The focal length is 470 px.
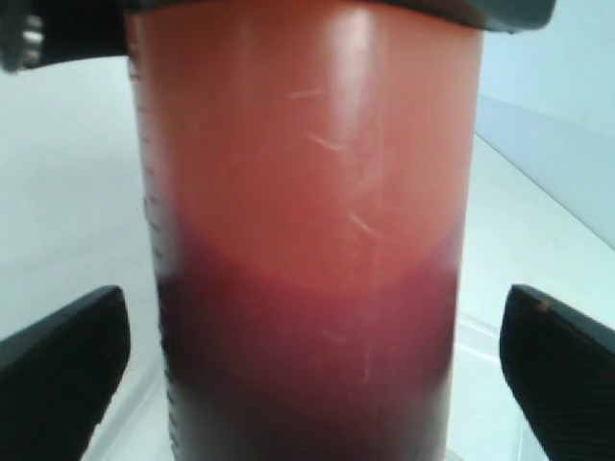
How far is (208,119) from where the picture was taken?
0.069 metres

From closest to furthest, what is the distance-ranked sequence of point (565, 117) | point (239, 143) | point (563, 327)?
point (239, 143) < point (563, 327) < point (565, 117)

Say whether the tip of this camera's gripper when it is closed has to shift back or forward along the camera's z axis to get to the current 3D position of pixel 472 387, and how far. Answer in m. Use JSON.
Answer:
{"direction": "forward", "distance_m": 0.147}

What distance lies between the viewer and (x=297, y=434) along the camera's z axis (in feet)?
0.267

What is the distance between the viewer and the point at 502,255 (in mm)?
335

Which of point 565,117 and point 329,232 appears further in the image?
point 565,117

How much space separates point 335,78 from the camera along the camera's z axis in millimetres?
65

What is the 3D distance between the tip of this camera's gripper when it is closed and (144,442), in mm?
155

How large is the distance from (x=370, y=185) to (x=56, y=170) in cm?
32.1

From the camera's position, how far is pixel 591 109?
0.319 meters

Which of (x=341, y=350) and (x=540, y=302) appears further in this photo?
(x=540, y=302)

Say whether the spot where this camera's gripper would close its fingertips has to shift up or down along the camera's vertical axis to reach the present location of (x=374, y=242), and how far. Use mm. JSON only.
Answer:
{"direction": "up", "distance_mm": 29}

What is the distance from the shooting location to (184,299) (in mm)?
81

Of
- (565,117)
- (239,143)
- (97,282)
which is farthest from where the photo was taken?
(565,117)

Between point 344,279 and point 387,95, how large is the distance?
0.029 metres

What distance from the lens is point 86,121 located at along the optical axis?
1.205 feet

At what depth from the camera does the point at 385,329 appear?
0.259ft

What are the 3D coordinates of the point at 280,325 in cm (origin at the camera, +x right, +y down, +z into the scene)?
(-0.4, 1.8, 7.5)

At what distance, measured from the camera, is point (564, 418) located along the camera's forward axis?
0.313 ft

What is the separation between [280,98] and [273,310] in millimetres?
33

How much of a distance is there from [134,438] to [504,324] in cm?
18.9

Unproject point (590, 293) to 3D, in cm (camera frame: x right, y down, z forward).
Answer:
(19.1, 5.6, 32.2)

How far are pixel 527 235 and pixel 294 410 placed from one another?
31.7 centimetres

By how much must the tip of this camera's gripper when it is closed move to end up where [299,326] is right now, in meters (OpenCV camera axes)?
(-0.003, -0.015, -0.045)

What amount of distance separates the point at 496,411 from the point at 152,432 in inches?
7.10

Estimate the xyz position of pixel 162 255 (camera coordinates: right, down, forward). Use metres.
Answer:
(-0.025, 0.008, 0.082)

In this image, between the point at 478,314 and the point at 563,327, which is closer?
the point at 563,327
